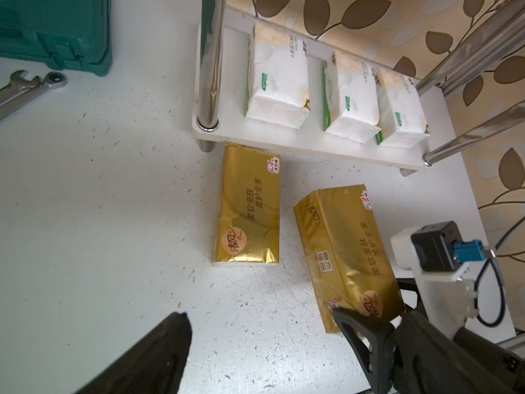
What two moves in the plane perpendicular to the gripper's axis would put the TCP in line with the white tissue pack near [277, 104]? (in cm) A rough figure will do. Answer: 2 cm to the left, 6 cm up
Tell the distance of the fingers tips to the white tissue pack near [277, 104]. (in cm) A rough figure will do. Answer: 28 cm
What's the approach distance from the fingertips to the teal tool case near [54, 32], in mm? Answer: 272 mm
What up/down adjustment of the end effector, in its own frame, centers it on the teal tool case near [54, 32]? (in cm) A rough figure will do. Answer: 14 cm up
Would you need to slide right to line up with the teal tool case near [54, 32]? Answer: No
